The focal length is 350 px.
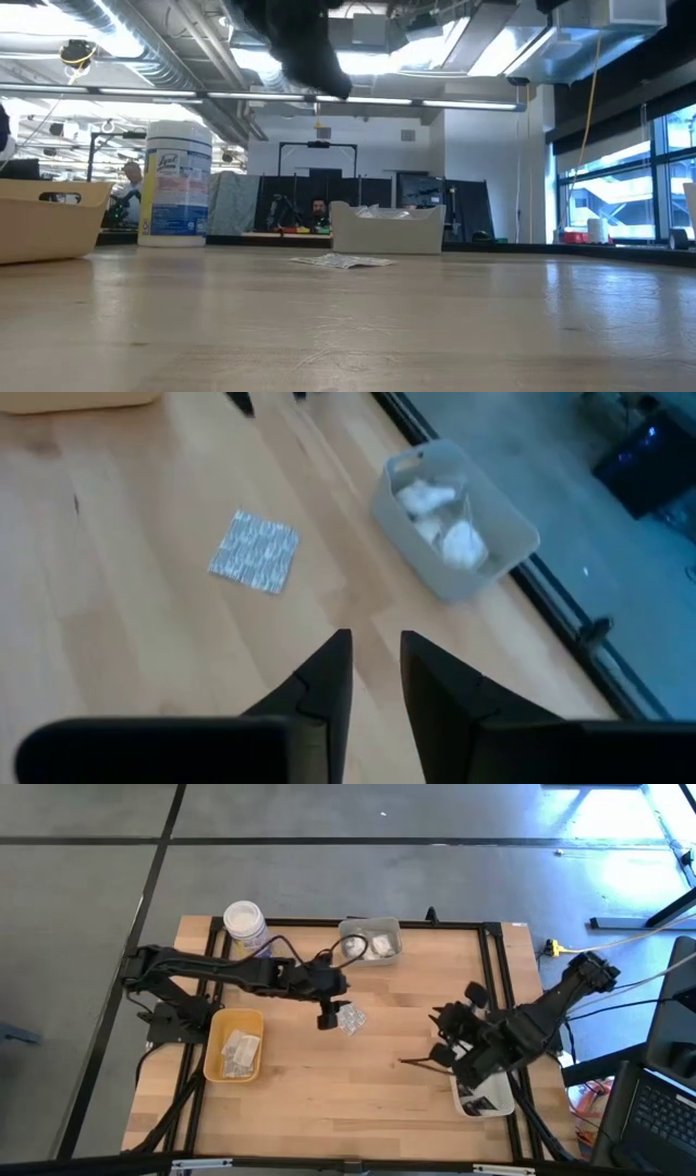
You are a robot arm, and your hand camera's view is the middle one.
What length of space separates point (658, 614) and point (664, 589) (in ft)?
0.820

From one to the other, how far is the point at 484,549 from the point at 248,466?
33.1 cm

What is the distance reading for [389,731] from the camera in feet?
1.181

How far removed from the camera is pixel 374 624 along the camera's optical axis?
1.359ft

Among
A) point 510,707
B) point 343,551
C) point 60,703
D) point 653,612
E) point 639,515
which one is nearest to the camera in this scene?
point 510,707

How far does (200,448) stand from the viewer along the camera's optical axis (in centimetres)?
46.0

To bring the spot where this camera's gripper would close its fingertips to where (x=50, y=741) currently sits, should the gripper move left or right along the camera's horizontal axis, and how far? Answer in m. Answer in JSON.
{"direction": "left", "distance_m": 0.038}

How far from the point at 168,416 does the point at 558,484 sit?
256.1 cm

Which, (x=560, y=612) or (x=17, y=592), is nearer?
(x=17, y=592)

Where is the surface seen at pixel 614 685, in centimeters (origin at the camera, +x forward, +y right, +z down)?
(45.9, 35.1, 12.9)

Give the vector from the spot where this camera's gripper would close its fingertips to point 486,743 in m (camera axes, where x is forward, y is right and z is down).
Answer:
(-0.053, 0.012, 0.007)

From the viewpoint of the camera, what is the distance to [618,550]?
2.221m

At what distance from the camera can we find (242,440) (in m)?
0.488

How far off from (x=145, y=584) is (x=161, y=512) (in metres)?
0.094

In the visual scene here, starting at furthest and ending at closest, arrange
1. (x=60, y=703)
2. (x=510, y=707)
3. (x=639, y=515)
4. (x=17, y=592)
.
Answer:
(x=639, y=515) → (x=17, y=592) → (x=60, y=703) → (x=510, y=707)

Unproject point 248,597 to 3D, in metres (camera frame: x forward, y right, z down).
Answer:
(0.383, -0.107, 0.011)

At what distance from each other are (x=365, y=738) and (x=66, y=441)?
0.472m

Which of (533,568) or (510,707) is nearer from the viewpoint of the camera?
(510,707)

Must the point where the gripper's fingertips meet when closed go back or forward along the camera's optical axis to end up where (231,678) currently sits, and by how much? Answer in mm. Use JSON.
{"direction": "forward", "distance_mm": 230}

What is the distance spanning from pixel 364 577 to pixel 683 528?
3.168 metres

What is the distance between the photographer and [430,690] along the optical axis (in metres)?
0.079

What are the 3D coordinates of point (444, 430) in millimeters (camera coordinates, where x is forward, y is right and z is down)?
(2240, 621, -995)

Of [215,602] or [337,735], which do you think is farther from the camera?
[215,602]

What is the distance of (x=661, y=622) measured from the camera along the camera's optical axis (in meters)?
2.022

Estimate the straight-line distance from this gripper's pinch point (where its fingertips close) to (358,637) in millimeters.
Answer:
293

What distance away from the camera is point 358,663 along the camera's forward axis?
38.5cm

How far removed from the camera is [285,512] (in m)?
0.452
